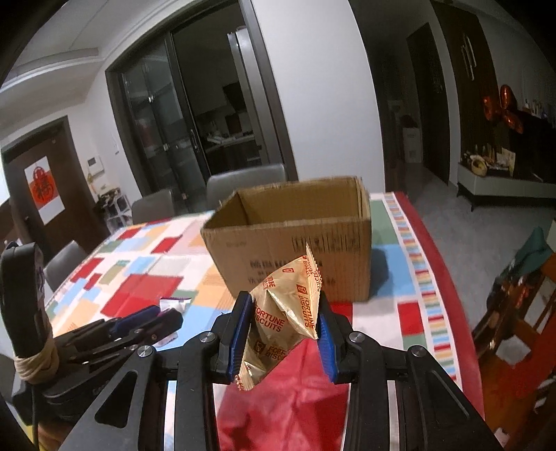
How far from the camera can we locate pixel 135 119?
4.795ft

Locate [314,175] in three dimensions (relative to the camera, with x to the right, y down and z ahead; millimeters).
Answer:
(227, -432, 1402)

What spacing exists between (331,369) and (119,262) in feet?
2.77

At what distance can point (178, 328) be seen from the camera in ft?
0.53

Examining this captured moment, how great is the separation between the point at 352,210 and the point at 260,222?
0.602 ft

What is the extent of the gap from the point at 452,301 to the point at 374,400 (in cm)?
31.5

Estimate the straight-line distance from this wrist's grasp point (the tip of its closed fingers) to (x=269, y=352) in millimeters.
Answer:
36

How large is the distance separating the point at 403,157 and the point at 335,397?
359.5cm

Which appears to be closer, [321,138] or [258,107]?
[321,138]

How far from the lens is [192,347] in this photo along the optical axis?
0.07 metres

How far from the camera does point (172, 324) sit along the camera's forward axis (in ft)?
0.51

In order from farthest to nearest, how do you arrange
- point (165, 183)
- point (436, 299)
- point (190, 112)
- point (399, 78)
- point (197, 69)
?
point (197, 69)
point (399, 78)
point (165, 183)
point (190, 112)
point (436, 299)

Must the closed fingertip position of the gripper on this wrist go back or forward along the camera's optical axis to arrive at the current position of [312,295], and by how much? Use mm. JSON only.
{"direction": "back", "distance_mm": 22}

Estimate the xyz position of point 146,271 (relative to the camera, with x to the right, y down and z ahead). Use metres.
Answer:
(-0.392, 0.096, 0.533)

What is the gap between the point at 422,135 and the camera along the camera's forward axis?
2.49 m

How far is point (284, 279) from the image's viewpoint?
11.9 cm

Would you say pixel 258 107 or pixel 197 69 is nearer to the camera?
pixel 258 107

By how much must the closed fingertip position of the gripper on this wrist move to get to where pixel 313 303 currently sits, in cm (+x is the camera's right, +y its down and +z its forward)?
(1.5, -0.4, -2.6)

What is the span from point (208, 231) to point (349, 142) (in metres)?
1.23

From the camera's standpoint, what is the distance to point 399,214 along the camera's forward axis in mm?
480

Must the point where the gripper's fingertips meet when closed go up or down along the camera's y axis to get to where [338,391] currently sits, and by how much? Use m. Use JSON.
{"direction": "down", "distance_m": 0.147}

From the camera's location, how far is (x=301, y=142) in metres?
1.29

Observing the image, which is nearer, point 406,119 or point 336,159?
point 336,159

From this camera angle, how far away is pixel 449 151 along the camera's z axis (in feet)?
5.98

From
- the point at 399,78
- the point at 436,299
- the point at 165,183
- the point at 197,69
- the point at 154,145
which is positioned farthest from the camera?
the point at 197,69

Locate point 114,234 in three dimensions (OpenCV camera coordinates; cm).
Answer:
(-97.0, -2.7, 97.4)

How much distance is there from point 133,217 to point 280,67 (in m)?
1.25
